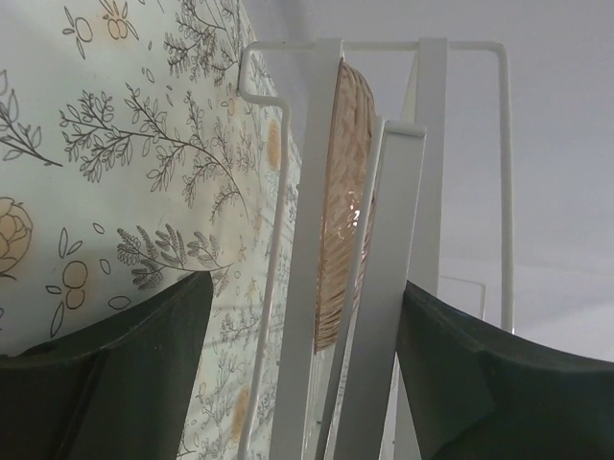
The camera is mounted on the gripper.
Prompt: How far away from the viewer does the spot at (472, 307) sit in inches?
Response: Roughly 43.8 in.

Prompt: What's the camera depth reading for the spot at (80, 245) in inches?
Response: Roughly 4.0 in.

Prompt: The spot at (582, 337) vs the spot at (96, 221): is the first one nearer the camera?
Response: Nope.

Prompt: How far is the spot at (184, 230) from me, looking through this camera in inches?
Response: Roughly 6.4 in.

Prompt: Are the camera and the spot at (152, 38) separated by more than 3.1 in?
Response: Yep.

